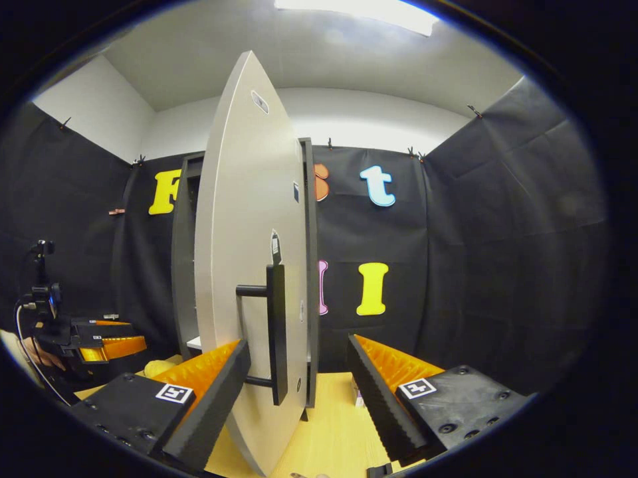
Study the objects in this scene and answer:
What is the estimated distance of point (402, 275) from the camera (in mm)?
1077

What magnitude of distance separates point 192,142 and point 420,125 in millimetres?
1862

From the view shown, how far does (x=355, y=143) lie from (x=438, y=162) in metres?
0.541

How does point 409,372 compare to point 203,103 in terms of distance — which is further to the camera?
point 203,103

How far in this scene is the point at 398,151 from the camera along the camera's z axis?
125.4cm

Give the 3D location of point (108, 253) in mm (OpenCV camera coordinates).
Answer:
(-1130, 80, 726)

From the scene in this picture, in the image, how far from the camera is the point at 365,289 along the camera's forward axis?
3.422ft

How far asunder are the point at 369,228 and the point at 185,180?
0.883m

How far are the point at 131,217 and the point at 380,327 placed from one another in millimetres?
1571

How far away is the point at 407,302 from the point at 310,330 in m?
0.816

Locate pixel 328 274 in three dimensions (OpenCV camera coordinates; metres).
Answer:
(0.050, 0.198, 1.030)

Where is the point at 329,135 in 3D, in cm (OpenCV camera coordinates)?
(9.1, -79.5, 129.4)

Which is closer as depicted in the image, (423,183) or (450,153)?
(450,153)

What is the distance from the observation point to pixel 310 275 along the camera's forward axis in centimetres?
45.4

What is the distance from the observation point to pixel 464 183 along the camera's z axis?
0.872 metres

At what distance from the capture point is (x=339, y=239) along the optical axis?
3.491ft

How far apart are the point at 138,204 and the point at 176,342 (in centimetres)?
91.9

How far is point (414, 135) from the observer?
4.641ft

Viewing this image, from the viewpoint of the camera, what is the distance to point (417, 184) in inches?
46.60

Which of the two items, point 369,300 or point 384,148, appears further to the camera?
point 384,148

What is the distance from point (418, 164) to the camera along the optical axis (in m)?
1.220

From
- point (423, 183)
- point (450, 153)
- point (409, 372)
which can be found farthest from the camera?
point (423, 183)

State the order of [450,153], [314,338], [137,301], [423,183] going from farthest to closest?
[423,183] > [450,153] > [137,301] > [314,338]
